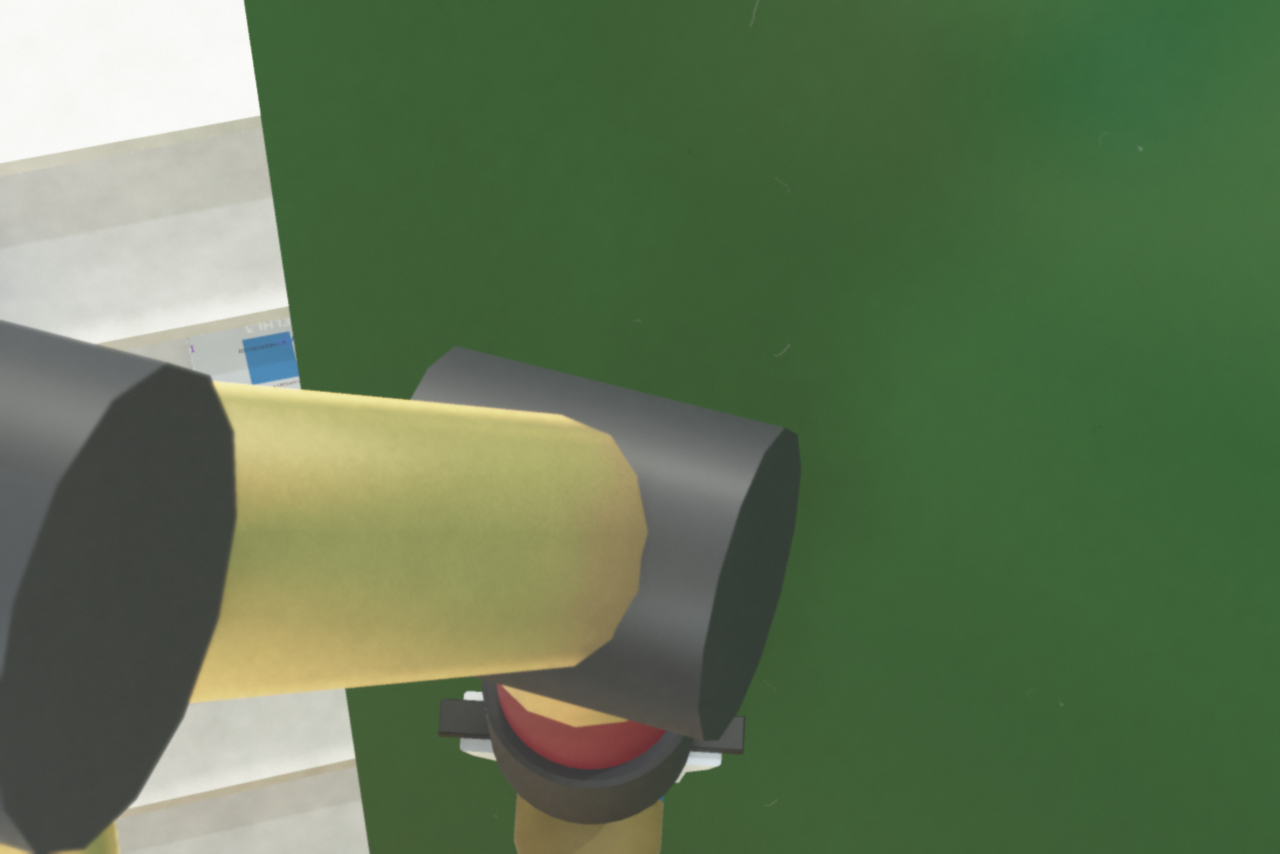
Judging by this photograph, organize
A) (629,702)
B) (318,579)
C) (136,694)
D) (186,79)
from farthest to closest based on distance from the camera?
1. (186,79)
2. (629,702)
3. (318,579)
4. (136,694)

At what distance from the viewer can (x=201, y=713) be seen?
2.047m

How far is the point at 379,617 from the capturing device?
556mm

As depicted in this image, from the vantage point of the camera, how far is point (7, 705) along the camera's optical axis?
0.417 m

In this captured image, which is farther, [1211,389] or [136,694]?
[1211,389]

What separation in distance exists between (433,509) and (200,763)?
4.874 feet

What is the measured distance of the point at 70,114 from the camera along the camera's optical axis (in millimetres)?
1596

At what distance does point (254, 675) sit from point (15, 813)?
0.105 metres

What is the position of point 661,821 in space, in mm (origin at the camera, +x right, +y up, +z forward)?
(7, -126, 934)

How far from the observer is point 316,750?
6.637 feet

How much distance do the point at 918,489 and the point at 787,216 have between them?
125mm

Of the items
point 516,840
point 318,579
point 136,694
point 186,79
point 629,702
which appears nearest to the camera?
point 136,694

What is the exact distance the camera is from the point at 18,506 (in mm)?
415

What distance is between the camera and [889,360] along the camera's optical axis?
105.2cm

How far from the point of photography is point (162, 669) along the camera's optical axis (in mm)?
468

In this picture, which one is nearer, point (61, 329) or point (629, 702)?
point (629, 702)

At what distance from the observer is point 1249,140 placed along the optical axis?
891 mm

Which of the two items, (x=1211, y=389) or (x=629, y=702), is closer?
(x=629, y=702)

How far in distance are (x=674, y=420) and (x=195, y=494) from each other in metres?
0.237

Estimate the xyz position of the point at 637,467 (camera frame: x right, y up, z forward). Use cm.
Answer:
(-0.1, -0.9, 67.5)

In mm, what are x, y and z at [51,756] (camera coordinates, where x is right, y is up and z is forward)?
(-88, -49, 435)

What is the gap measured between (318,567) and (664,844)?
85.8cm

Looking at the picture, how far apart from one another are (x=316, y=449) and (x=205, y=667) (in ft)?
0.167
